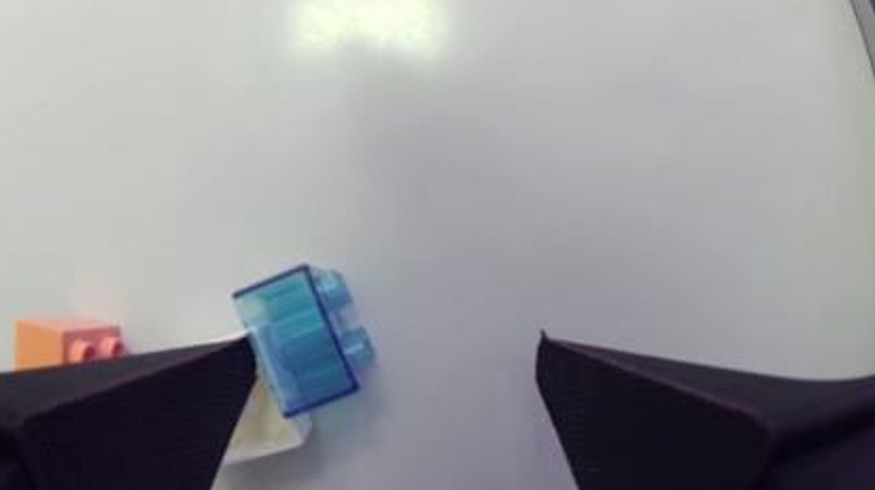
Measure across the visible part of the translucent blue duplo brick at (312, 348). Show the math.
Real size ≈ 3.1 cm
Edges: (281, 274), (334, 399)
Size in the image = √((334 − 281)² + (399 − 274)²) = 136 px
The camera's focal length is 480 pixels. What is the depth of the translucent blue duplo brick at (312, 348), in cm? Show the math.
Depth = focal length × real size / size in the image = 480 × 3.1 / 136 = 10.9 cm
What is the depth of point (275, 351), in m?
0.105
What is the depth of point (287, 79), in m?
0.144
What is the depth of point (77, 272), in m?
0.135
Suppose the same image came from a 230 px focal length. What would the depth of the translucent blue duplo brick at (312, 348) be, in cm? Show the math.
Depth = focal length × real size / size in the image = 230 × 3.1 / 136 = 5.2 cm
